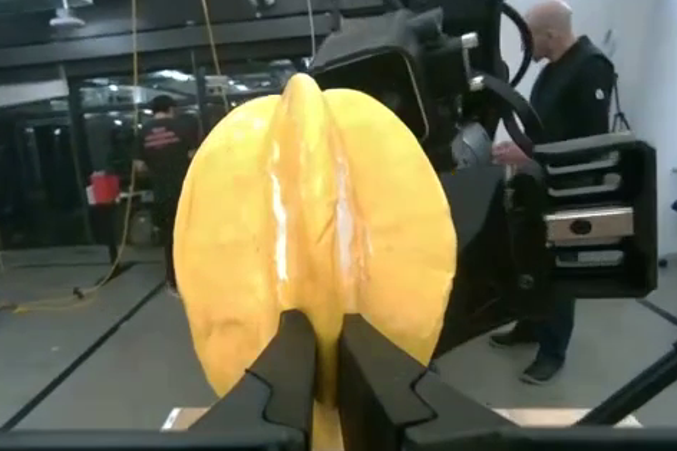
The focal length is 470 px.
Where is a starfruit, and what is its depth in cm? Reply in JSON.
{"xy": [316, 230], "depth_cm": 10.3}
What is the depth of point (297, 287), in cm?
10.3
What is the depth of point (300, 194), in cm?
10.7
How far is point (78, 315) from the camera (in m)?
3.60
